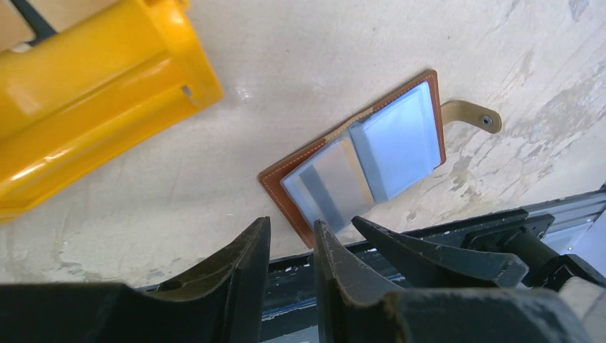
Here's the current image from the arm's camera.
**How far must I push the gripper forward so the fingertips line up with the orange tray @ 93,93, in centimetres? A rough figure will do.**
5

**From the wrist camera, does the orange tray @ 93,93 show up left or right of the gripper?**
left

